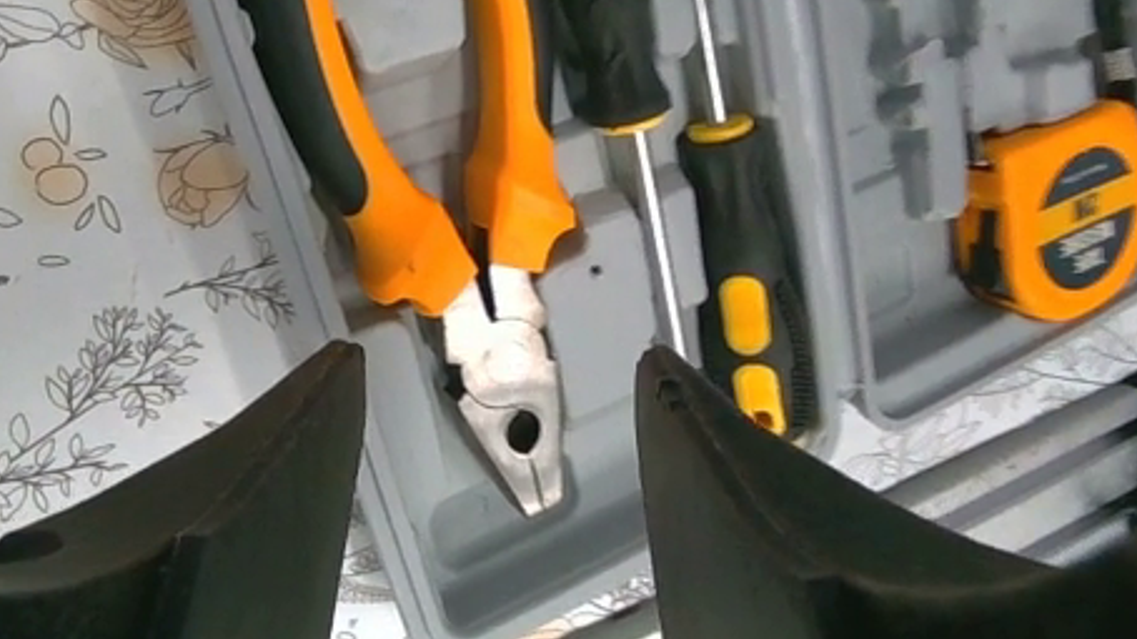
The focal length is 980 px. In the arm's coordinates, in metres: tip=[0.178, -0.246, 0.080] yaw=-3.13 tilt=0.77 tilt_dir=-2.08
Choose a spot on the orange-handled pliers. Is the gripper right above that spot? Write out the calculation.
Orange-handled pliers: at (416, 259)
Where the gripper would land: (396, 289)
Error right in the picture ≈ 0.004 m
Error up in the picture ≈ 0.006 m
Picture right, in the arm's axes = (cos(yaw), sin(yaw)) = (cos(-3.13), sin(-3.13)) = (-1.000, -0.012)
Picture up, in the arm's axes = (-sin(yaw), cos(yaw)) = (0.012, -1.000)
Move = error right × picture right + error up × picture up = 0.004 × (-1.000, -0.012) + 0.006 × (0.012, -1.000) = (-0.004, -0.006) m
New position = tip + move = (0.178, -0.246) + (-0.004, -0.006) = (0.174, -0.252) m
Length of the move = √((-0.004)² + (-0.006)²) = 0.007 m
Lined up (within 0.02 m)? 0.007 < 0.02, so yes
